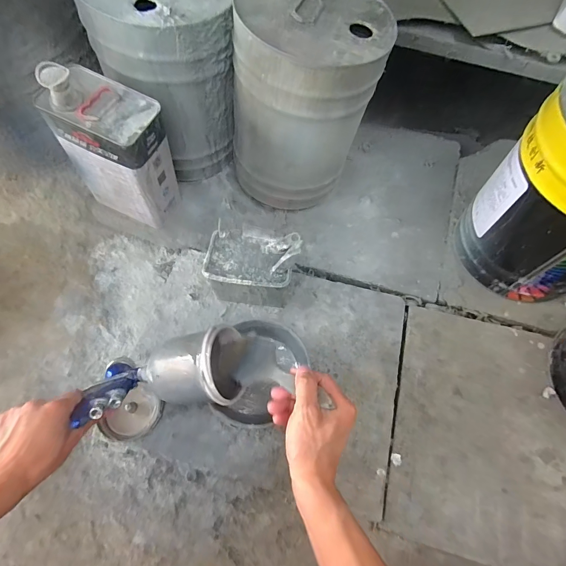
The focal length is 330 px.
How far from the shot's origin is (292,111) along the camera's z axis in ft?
1.756

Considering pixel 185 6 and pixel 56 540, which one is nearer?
pixel 185 6

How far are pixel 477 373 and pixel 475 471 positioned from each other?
6.46 inches

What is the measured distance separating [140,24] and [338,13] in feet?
1.009

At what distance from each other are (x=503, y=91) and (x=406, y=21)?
0.436 metres

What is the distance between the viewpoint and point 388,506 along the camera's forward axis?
20.53 inches

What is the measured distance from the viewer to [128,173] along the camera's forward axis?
570mm

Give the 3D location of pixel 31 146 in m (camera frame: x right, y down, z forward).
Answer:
(-0.560, -0.304, 0.729)

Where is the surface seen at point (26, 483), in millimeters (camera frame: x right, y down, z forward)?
(-276, 215, 351)

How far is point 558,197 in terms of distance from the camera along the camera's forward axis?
1.502ft

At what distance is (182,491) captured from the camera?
1.910 ft

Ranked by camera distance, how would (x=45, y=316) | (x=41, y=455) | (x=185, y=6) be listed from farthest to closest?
(x=45, y=316) > (x=185, y=6) > (x=41, y=455)

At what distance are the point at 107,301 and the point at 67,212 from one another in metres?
0.252

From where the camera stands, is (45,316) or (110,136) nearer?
(110,136)

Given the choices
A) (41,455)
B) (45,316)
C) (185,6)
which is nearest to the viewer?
(41,455)

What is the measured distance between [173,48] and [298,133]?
23.1 cm

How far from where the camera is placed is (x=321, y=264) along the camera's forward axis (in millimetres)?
724

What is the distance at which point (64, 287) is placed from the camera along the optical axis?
2.443ft

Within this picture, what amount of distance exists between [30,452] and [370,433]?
485 millimetres

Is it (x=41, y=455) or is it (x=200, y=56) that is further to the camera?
(x=200, y=56)

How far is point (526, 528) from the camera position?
19.97 inches

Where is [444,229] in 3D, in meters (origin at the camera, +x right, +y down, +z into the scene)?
(0.367, -0.121, 0.744)

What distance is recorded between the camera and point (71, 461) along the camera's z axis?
60.4cm
